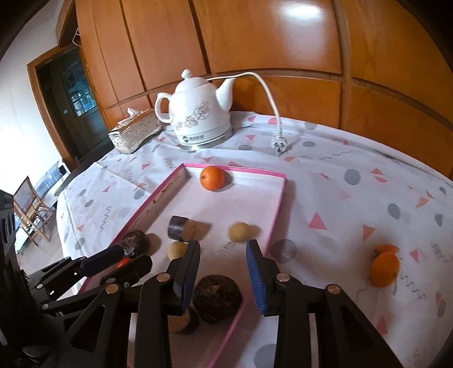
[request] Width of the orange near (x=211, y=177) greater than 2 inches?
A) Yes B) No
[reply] B) No
